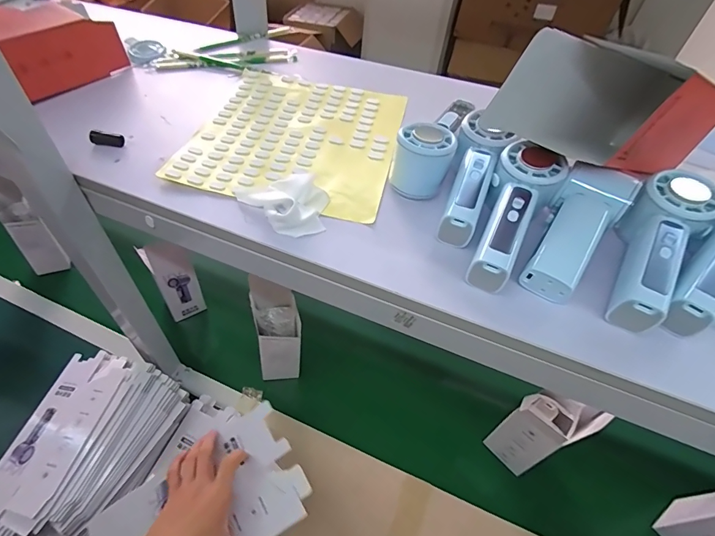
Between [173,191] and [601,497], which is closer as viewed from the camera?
[173,191]

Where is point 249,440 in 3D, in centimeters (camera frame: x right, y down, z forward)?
(-14.1, 22.1, 51.0)

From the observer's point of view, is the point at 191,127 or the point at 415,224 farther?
the point at 191,127

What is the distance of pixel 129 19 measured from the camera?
0.726 meters

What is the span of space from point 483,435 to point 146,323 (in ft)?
2.107

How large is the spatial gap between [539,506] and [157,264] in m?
0.816

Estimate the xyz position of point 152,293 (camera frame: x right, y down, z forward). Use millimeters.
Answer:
(-449, 55, 842)

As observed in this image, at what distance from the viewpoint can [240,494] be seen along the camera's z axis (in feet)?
1.583

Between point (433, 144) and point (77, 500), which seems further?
point (77, 500)

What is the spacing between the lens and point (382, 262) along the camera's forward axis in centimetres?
39.2

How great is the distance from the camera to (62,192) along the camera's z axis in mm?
417

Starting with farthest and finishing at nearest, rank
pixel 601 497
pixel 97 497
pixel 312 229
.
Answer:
pixel 601 497 > pixel 97 497 > pixel 312 229

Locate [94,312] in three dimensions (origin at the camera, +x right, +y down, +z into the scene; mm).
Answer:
(-637, 107, 917)

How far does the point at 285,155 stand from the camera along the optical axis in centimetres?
46.8

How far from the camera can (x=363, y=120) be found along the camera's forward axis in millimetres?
523

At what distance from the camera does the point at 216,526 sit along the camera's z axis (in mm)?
423

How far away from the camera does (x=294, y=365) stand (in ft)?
2.512

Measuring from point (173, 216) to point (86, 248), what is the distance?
0.231m

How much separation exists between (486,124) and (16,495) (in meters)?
0.756

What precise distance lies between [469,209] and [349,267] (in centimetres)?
12.0

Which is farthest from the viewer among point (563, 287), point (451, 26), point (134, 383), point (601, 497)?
point (451, 26)

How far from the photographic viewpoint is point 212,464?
465 millimetres

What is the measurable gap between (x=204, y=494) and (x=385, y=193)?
1.268 ft
